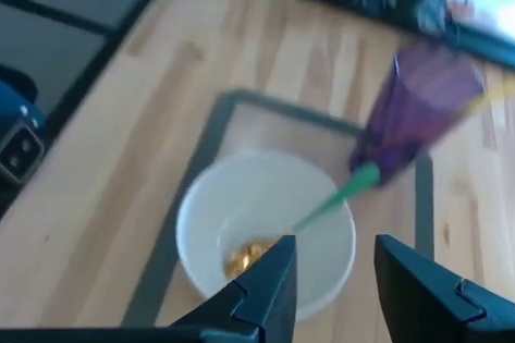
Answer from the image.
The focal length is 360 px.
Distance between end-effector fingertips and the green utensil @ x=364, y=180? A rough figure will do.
around 22 cm
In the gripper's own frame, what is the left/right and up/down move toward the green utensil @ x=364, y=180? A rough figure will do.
right: 4 cm, then down: 5 cm
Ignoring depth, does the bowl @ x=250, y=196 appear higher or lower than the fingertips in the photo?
higher
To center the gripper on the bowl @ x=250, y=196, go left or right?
left
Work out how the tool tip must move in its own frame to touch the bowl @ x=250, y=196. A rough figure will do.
left: 7 cm, then down: 7 cm, then forward: 23 cm
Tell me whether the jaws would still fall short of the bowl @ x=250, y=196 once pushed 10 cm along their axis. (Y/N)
Y
